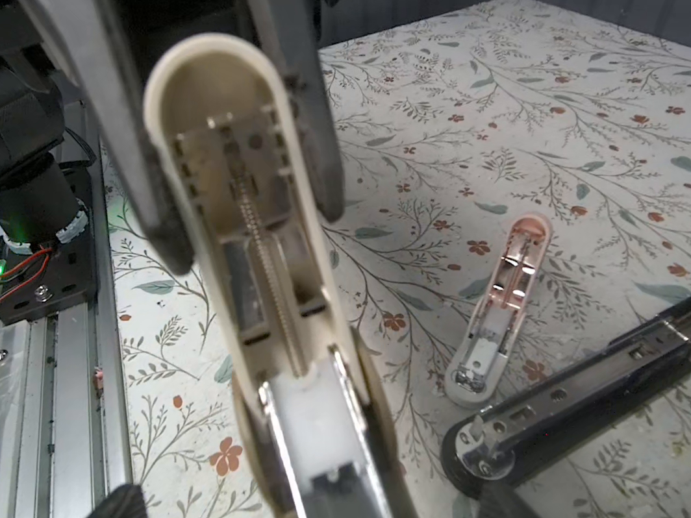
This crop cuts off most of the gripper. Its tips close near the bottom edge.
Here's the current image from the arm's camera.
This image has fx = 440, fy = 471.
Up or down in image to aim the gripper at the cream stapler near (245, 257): up
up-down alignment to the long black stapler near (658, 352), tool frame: down: 57 millimeters
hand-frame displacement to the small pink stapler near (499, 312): right: 116 millimeters, down: 59 millimeters and forward: 160 millimeters
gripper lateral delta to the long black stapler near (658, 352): right: 184 millimeters
